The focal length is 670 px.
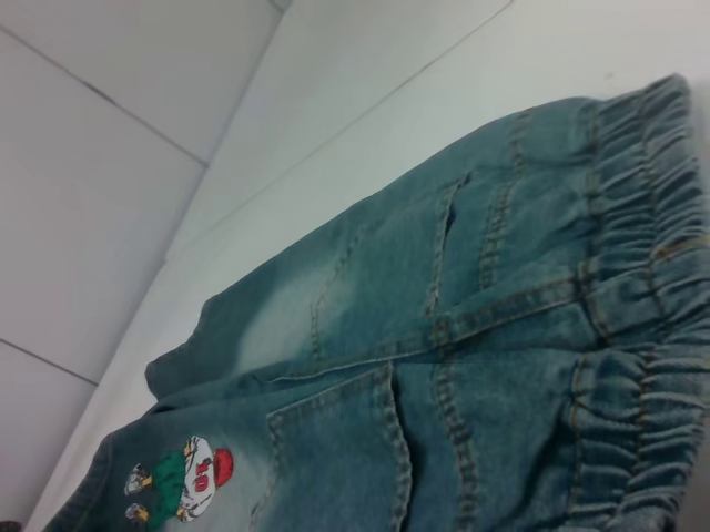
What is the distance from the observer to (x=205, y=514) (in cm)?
45.0

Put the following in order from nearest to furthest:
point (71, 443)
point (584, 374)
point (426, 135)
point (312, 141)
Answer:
point (584, 374)
point (426, 135)
point (312, 141)
point (71, 443)

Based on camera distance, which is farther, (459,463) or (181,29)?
(181,29)

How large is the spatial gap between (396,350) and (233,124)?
87.1 cm

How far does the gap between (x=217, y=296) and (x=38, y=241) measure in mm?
416

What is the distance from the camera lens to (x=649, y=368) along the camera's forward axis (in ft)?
0.765

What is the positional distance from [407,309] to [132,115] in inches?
31.95

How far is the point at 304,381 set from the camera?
0.397 meters

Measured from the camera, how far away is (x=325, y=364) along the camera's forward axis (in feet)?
1.298

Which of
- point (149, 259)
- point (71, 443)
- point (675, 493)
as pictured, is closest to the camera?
point (675, 493)

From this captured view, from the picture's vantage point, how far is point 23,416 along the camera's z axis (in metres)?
0.877

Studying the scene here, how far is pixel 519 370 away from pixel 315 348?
196mm

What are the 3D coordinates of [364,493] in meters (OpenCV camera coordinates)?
(0.002, 0.108, 0.320)

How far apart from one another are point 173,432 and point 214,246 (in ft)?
1.105

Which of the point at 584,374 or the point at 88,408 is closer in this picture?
the point at 584,374

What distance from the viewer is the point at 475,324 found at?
298 mm

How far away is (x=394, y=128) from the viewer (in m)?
0.549

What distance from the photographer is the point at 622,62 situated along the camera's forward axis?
34.7 centimetres

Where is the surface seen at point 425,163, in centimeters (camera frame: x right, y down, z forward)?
(4.4, -7.1, 45.8)

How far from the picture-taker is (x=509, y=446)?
10.30 inches

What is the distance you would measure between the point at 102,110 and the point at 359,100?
0.538 metres

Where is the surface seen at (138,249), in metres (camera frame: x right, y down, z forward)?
(-0.334, -0.026, 1.011)
